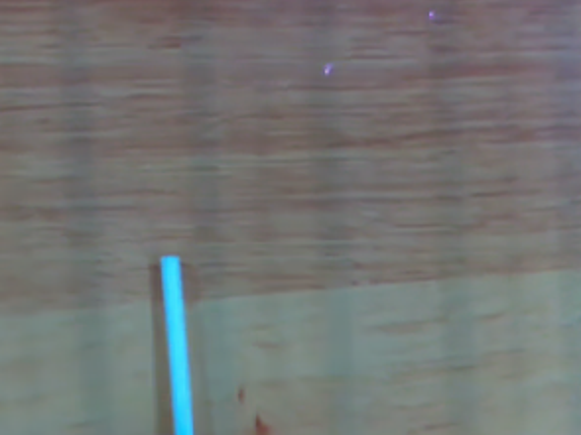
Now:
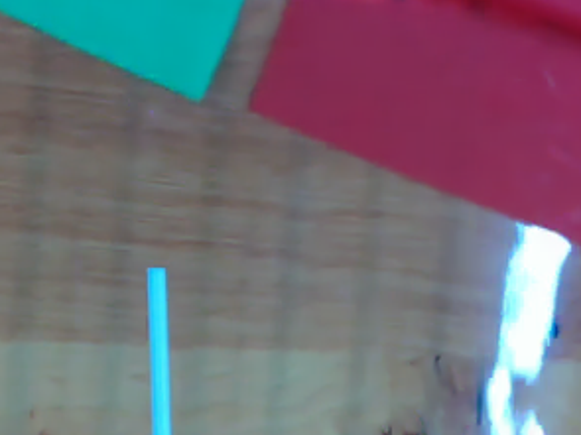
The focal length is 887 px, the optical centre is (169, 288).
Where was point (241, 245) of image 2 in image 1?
[496, 127]
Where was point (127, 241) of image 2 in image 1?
[335, 144]
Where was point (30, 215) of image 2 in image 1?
[201, 127]
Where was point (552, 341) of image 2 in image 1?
out of view
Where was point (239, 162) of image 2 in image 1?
[478, 11]
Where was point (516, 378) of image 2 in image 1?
out of view
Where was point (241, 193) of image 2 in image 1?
[487, 55]
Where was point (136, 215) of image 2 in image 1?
[344, 106]
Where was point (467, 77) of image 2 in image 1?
out of view
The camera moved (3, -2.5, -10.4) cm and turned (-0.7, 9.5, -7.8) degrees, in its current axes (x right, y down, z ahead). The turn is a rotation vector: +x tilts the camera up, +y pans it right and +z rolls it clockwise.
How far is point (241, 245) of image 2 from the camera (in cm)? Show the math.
In image 1: (496, 127)
Lens distortion: small
Corrected for the turn = (496, 127) rotated by (0.7, -9.5, 7.8) degrees = (356, 158)
Shift in x = 356 - 241 = 115 px
Pixels from centre = 356 - 169 = 187 px
Depth = (focal length × move right - pixels from centre × move ahead) / shift = (887 × 3 - 187 × (-10.4)) / 115 = (2661 - (-1944.8)) / 115 = 4605.8 / 115 = 40.1 cm
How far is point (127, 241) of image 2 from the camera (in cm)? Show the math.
In image 1: (335, 144)
Lens distortion: small
Corrected for the turn = (335, 144) rotated by (0.7, -9.5, 7.8) degrees = (205, 149)
Shift in y = 149 - 241 = -92 px
Pixels from centre = 149 - 288 = -139 px
Depth = (focal length × move down - pixels from centre × move ahead) / shift = (887 × (-2.5) - (-139) × (-10.4)) / (-92) = (-2217.5 - 1445.6) / (-92) = -3663.1 / (-92) = 39.8 cm
